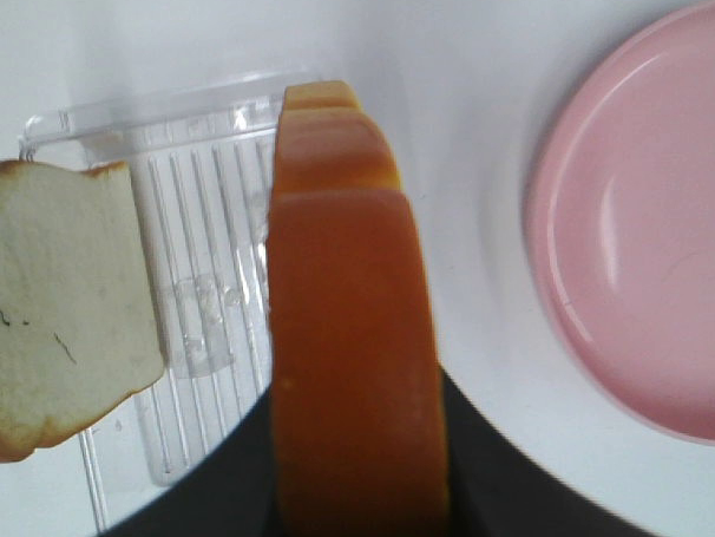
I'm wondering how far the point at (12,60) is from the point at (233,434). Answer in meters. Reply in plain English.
My estimate is 0.288 m.
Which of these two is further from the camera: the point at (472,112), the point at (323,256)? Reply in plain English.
It would be the point at (472,112).
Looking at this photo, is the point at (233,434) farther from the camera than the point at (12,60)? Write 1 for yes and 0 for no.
0
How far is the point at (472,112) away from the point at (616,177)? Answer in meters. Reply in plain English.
My estimate is 0.080 m.
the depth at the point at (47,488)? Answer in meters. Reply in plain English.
Around 0.321 m.
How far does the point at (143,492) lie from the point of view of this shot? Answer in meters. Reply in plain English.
I'd say 0.322 m.
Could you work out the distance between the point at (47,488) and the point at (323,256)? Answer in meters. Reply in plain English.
I get 0.323 m.
